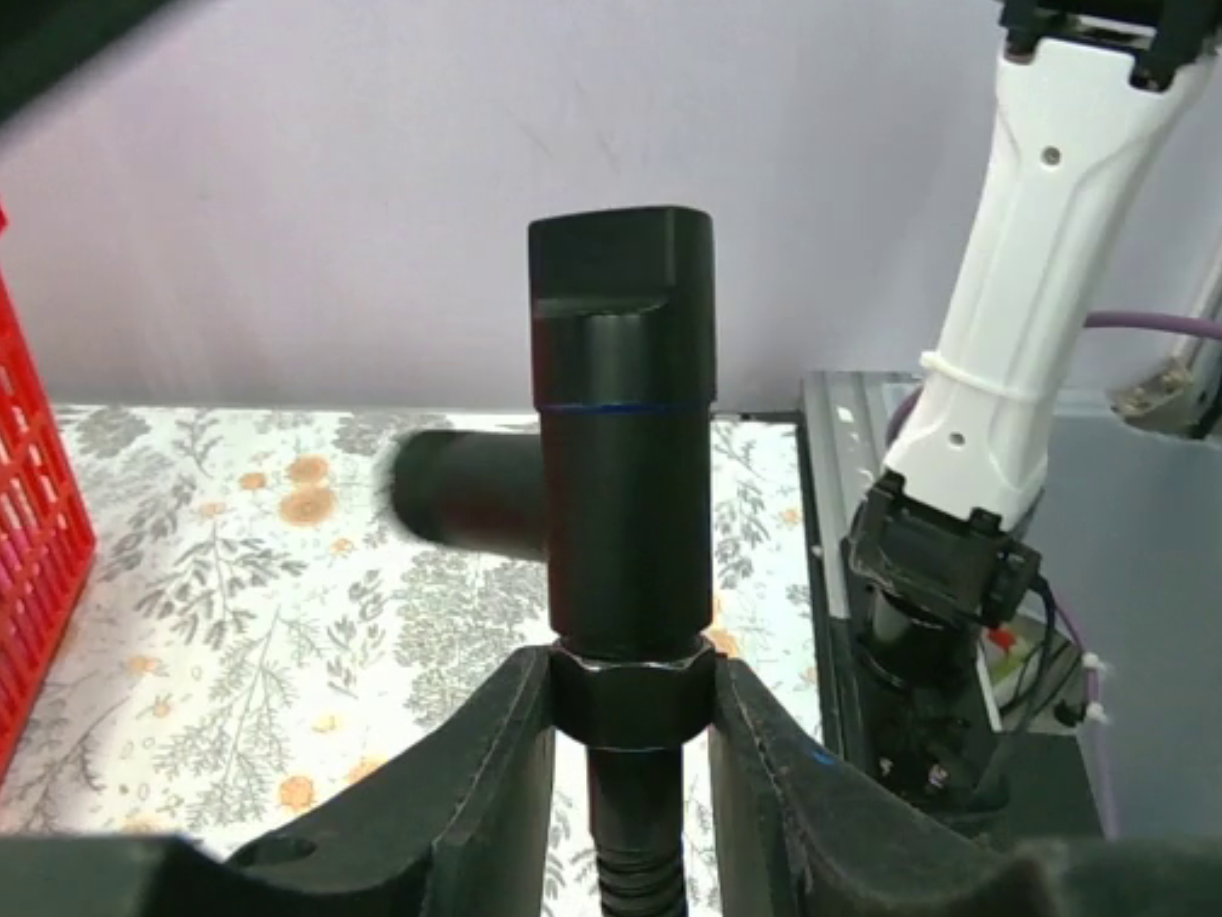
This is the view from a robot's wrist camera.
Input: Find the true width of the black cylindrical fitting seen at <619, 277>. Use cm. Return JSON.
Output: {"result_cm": 2.2}
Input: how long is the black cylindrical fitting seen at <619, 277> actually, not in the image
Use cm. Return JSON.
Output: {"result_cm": 5.8}
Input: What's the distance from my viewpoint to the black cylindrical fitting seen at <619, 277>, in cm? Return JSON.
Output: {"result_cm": 12.0}
